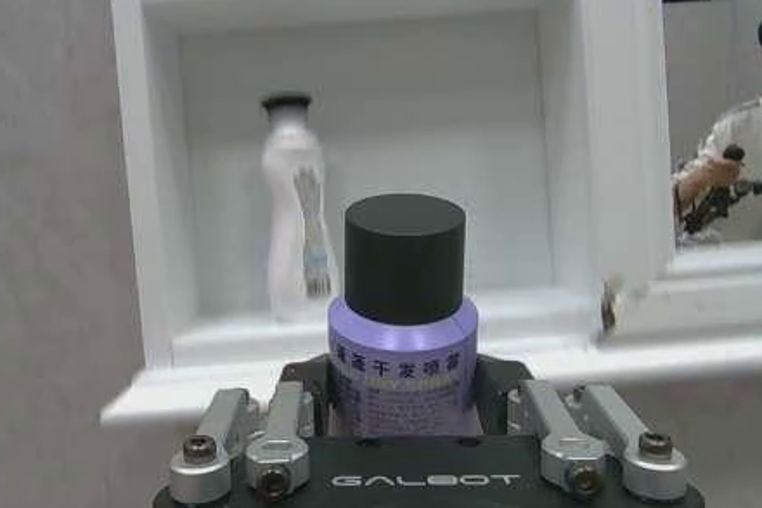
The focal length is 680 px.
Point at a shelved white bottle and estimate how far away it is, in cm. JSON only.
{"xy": [293, 210], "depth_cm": 42.8}
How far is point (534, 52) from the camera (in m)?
0.50
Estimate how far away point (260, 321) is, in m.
0.45
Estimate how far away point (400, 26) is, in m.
0.50
